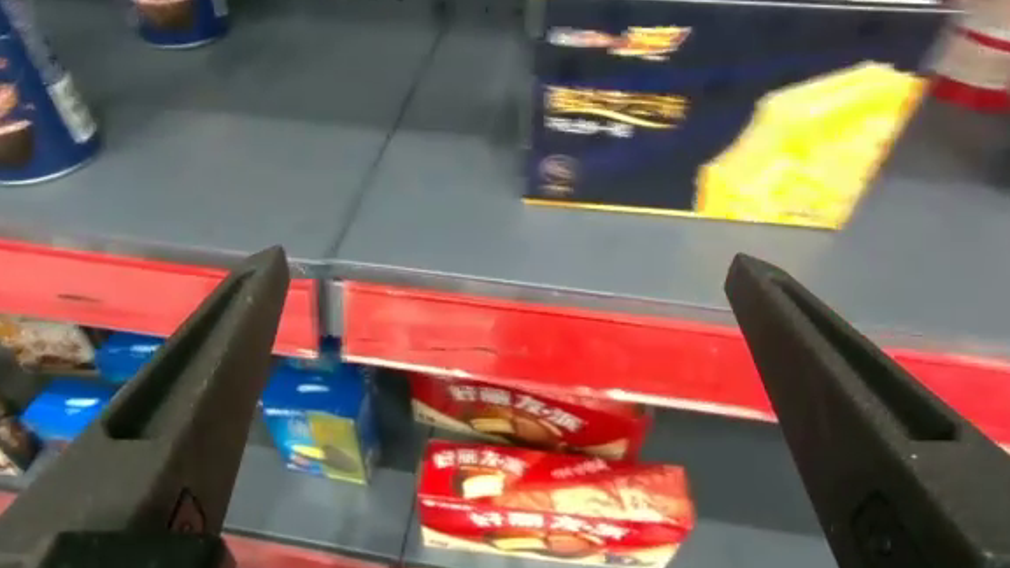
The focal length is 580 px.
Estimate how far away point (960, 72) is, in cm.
35.4
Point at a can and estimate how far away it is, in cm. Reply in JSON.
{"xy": [179, 4], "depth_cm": 40.4}
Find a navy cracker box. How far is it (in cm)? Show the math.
Location: (728, 92)
Edge pixels: (535, 90), (912, 109)
Size in the image = sqrt((912 - 535)^2 + (109 - 90)^2) = 377 px
Real size ≈ 15.5 cm
Distance = focal length * real size / size in the image = 580 * 15.5 / 377 = 23.8 cm
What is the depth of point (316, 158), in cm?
32.2
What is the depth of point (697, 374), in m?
0.246
